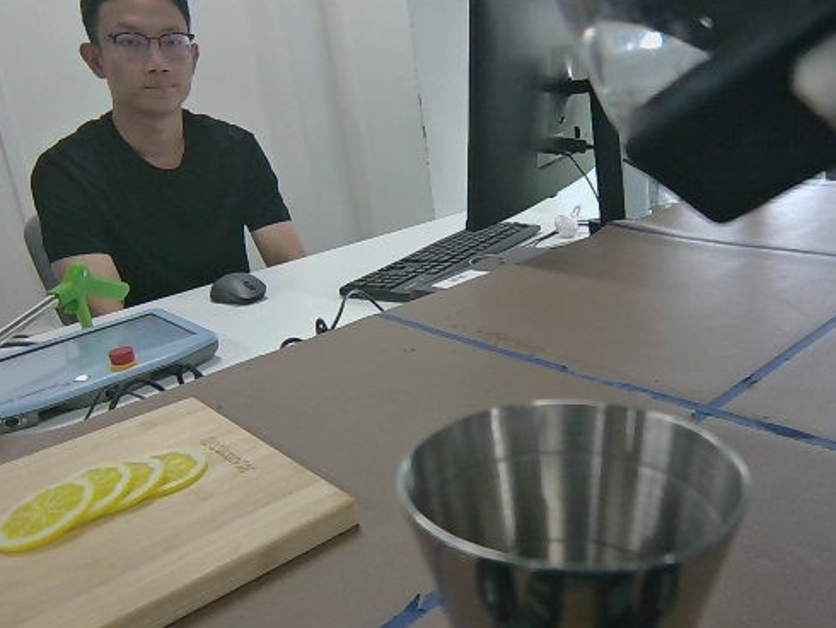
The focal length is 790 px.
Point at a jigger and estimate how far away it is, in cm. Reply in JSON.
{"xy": [574, 521], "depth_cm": 13.9}
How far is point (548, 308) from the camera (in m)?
0.810
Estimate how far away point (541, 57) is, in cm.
108.4
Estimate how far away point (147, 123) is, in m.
1.461
